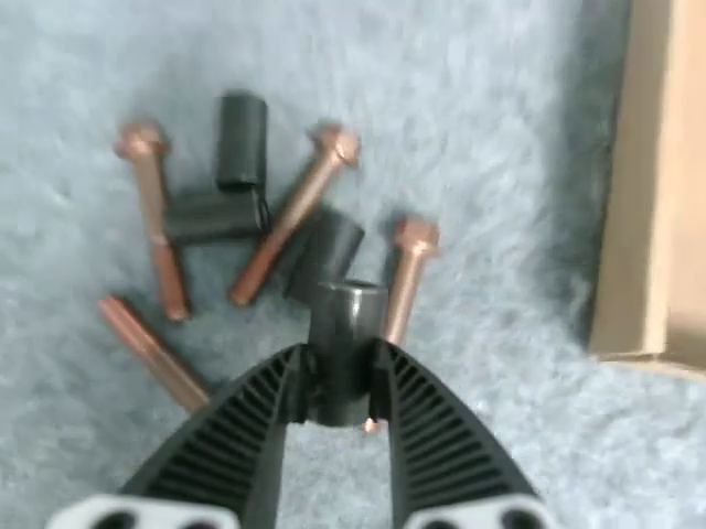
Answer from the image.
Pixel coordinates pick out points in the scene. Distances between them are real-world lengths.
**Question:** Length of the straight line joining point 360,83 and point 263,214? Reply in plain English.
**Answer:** Point 263,214 lies at a distance from point 360,83 of about 65 mm.

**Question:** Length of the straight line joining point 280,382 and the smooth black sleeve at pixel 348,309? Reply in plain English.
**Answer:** The smooth black sleeve at pixel 348,309 lies at a distance from point 280,382 of about 26 mm.

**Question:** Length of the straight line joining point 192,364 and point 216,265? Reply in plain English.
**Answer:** Point 216,265 lies at a distance from point 192,364 of about 38 mm.

